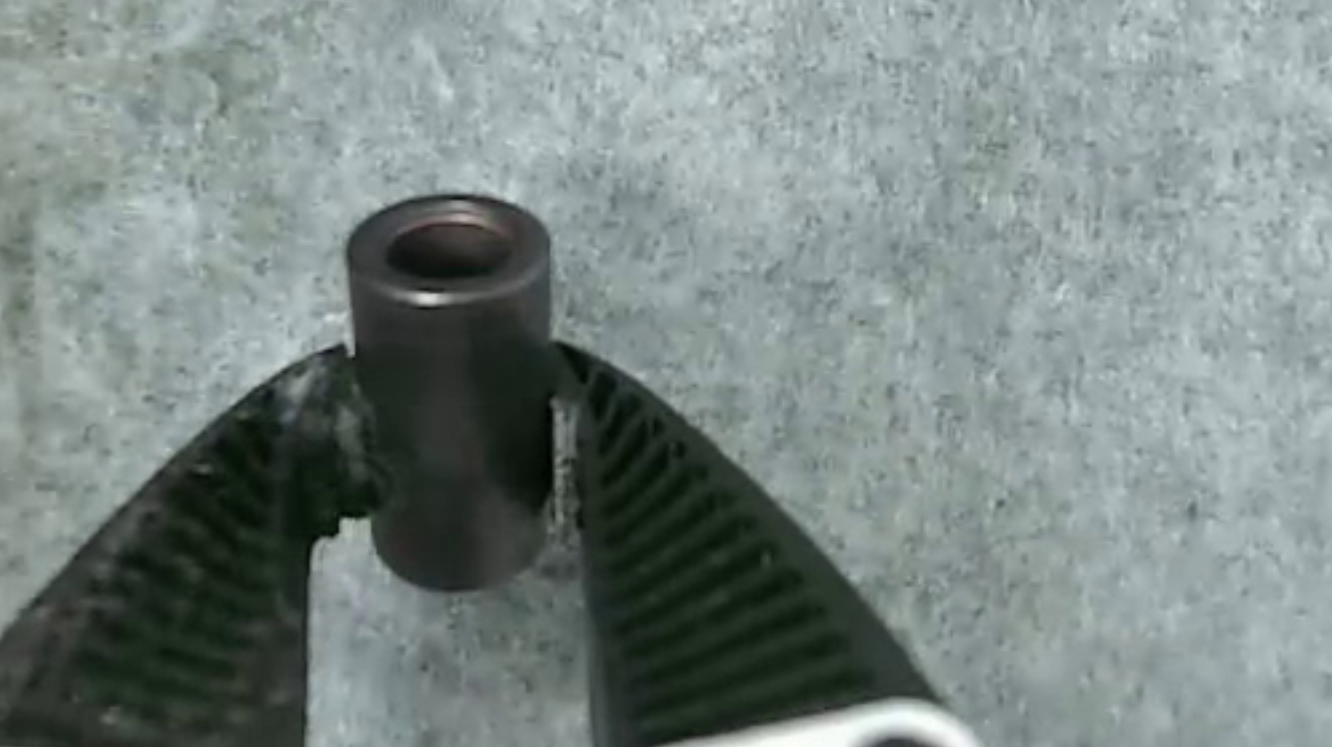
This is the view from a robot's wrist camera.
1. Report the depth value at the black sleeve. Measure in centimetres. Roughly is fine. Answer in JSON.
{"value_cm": 11}
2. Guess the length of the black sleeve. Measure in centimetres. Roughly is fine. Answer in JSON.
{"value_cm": 4}
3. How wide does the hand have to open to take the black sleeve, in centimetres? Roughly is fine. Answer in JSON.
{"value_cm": 2}
